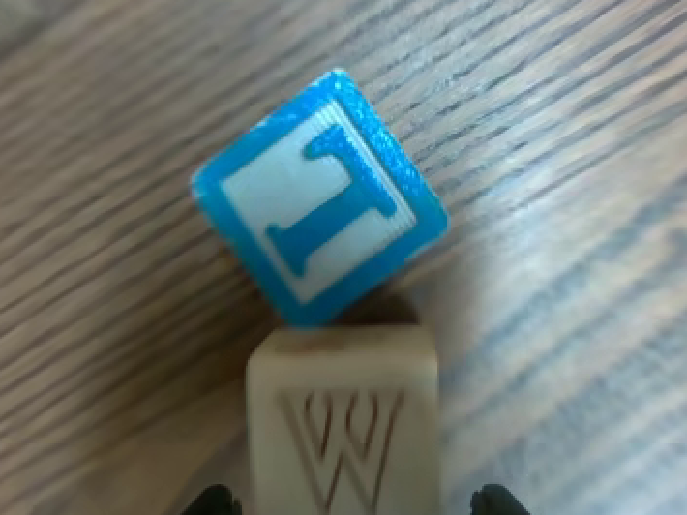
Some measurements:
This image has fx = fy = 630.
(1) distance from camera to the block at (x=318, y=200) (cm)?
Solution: Roughly 9.4 cm.
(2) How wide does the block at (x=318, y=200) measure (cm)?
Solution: Roughly 2.9 cm.
